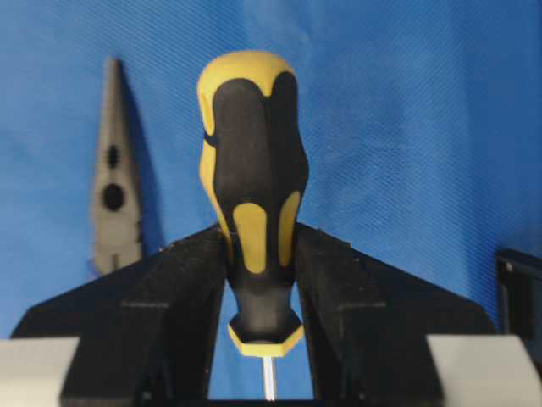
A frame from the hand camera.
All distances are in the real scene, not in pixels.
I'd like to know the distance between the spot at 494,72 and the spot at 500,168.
3.5 centimeters
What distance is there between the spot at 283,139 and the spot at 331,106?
8.9 centimeters
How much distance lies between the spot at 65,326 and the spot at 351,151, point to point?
14.1 centimeters
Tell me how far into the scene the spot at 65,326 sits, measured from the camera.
8.3 centimeters
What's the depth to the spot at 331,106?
19.9 centimeters
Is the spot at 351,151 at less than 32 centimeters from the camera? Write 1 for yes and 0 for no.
1
